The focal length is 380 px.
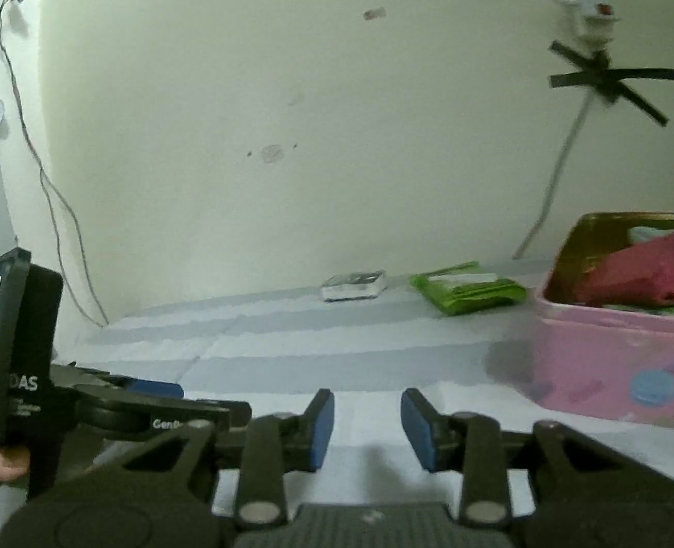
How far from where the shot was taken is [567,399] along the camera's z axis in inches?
7.13

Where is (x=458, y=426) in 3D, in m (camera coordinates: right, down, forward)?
(0.031, 0.040, 0.092)

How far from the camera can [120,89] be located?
1.935ft

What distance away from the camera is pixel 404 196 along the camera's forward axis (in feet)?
1.718

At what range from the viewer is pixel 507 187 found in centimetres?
47.7

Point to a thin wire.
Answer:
(49, 187)

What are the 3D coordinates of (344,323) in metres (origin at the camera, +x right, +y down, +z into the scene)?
(0.008, 0.053, 0.405)

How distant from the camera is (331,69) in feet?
1.620

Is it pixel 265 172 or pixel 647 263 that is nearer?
pixel 647 263

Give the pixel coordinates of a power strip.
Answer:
(592, 1)

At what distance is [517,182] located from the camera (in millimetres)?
471

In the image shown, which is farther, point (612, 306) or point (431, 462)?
point (612, 306)

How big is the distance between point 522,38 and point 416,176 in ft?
0.837

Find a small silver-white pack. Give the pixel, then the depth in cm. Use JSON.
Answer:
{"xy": [356, 286], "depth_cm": 47.4}

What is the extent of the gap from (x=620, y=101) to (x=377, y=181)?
1.235 ft

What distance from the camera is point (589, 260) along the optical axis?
0.387 metres

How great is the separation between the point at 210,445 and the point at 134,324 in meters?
0.633

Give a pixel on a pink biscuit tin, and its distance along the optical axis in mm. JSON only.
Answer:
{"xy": [657, 361], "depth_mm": 139}

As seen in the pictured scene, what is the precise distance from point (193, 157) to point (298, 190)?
199 millimetres

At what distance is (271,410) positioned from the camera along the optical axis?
10.74 inches

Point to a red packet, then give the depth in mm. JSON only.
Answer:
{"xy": [639, 272], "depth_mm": 210}

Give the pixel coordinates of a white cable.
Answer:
(552, 192)

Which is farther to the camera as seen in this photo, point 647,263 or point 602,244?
point 602,244
